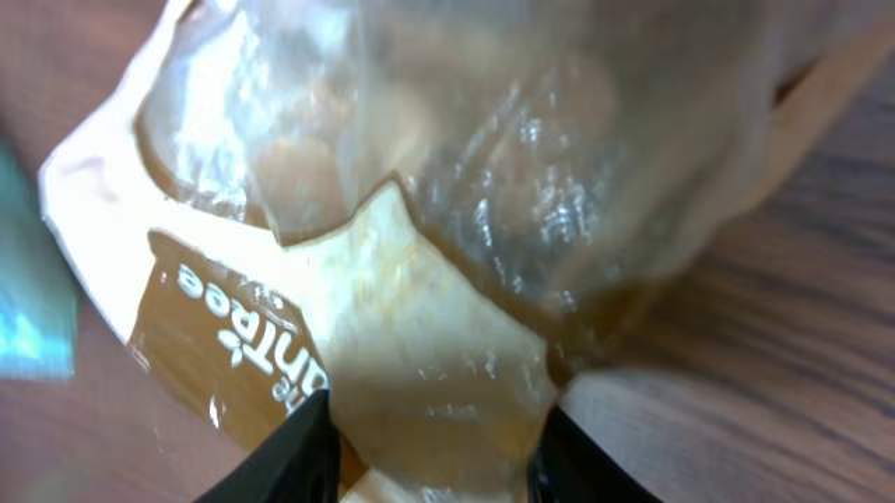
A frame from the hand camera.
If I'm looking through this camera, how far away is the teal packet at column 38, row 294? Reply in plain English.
From where the picture was taken, the teal packet at column 38, row 294 is about 14.6 cm away.
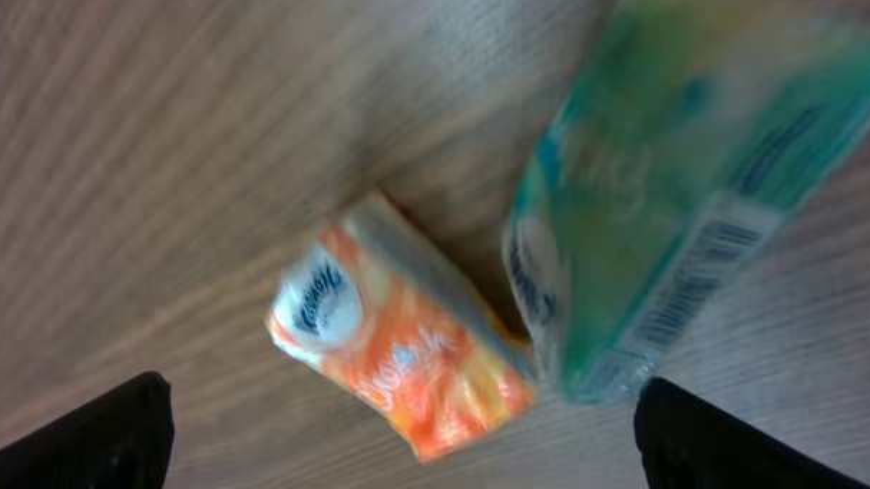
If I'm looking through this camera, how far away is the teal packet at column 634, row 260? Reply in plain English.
From where the picture was taken, the teal packet at column 634, row 260 is about 9.4 cm away.
